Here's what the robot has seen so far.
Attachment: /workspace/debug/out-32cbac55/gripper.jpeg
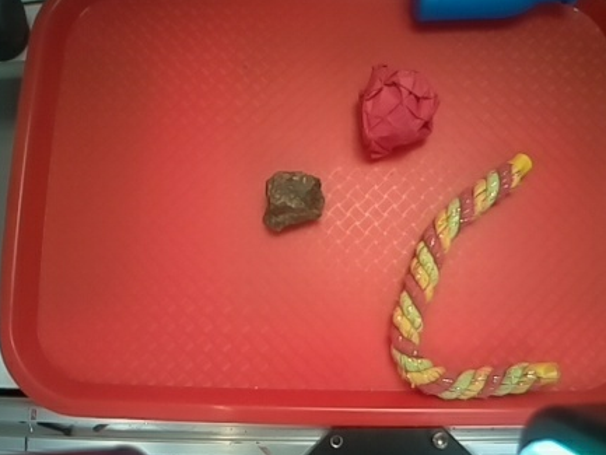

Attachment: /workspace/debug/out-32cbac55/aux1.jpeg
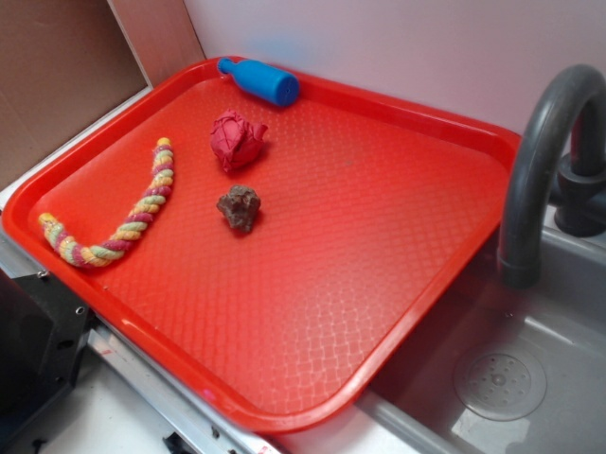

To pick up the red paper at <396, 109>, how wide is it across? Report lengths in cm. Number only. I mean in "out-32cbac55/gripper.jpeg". 4
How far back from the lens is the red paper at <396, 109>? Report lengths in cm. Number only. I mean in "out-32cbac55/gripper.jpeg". 26
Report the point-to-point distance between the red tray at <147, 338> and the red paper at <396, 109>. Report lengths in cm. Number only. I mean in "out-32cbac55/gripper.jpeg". 20
